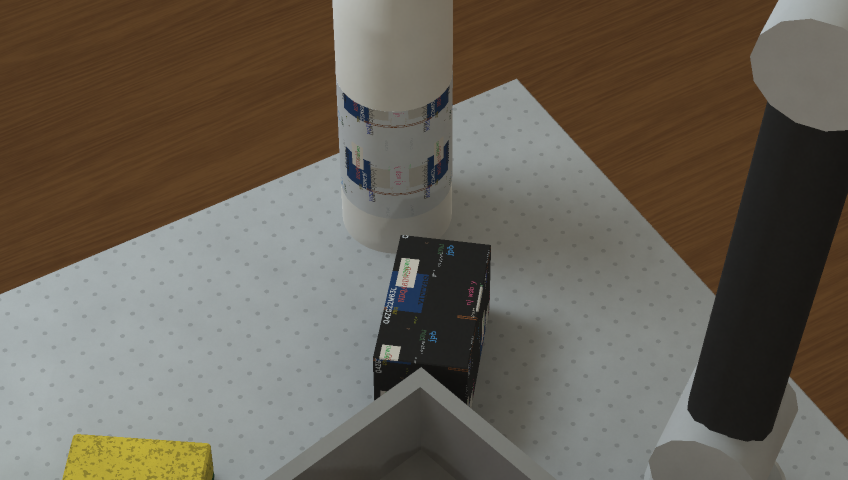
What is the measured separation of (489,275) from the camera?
65.44 inches

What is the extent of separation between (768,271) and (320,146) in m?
1.46

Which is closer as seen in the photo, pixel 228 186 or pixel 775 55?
pixel 775 55

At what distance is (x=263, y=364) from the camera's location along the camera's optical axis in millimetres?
1663

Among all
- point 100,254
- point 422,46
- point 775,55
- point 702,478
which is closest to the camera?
point 775,55

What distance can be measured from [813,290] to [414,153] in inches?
15.96

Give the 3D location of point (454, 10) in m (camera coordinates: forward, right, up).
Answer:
(2.908, 0.040, 0.303)

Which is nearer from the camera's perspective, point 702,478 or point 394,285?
point 702,478

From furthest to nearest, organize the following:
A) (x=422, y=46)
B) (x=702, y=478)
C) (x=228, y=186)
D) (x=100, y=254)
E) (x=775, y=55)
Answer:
(x=228, y=186) > (x=100, y=254) > (x=422, y=46) > (x=702, y=478) > (x=775, y=55)

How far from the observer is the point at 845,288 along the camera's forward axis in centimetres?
257.1

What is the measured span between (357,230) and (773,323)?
468 millimetres

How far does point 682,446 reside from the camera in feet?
4.78

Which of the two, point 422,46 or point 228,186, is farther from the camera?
point 228,186

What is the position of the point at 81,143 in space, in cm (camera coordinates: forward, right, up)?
(274.2, -42.7, 12.0)

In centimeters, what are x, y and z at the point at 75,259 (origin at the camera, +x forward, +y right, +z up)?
(260.9, -41.3, -2.3)

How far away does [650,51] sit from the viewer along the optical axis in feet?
9.36

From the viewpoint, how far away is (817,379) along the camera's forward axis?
2478 millimetres

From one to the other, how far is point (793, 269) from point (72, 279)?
63.9cm

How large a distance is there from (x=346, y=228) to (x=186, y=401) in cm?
21.0

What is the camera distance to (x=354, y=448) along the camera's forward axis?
5.028 ft

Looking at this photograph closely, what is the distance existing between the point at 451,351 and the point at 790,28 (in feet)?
1.57

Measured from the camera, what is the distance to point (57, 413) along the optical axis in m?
1.63

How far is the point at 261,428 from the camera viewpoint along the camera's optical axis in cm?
162.1
